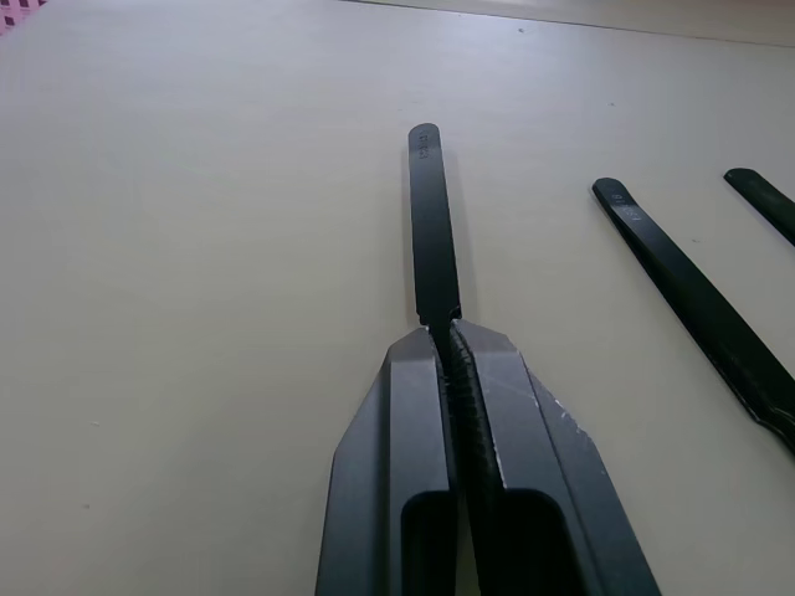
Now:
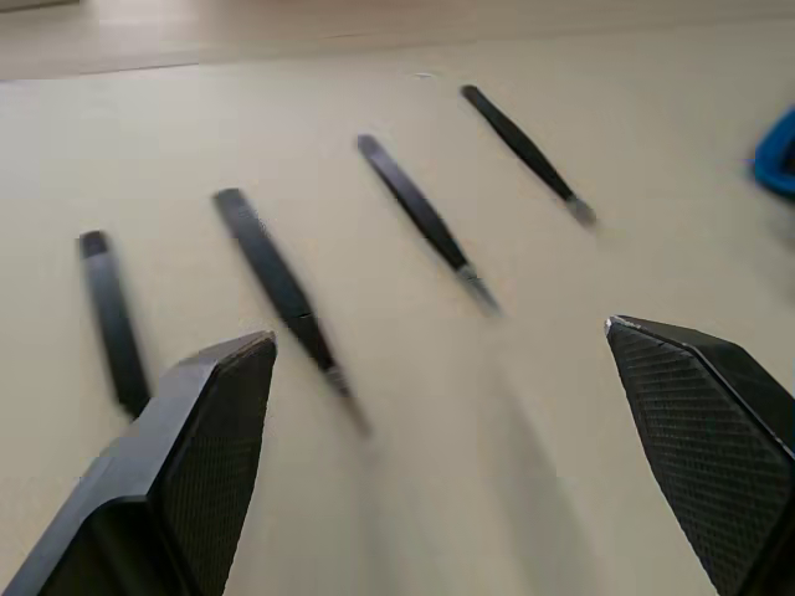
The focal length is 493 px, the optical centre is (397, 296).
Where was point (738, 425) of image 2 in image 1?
on the gripper
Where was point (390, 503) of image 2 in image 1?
out of view
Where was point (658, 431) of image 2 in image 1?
on the gripper
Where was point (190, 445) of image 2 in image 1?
on the gripper
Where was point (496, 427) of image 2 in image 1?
out of view
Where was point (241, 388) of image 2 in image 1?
on the gripper
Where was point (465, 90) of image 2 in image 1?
out of view
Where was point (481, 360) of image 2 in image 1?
out of view
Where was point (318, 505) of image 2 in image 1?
out of view
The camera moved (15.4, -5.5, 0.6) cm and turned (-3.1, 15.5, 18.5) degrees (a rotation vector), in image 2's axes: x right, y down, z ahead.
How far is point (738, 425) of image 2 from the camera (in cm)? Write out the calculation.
In image 1: it moves with the camera, so can't triangulate
Depth by eye: about 6.3 cm
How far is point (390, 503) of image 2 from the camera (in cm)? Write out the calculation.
In image 1: out of view, so can't triangulate
Depth by eye: about 11.1 cm
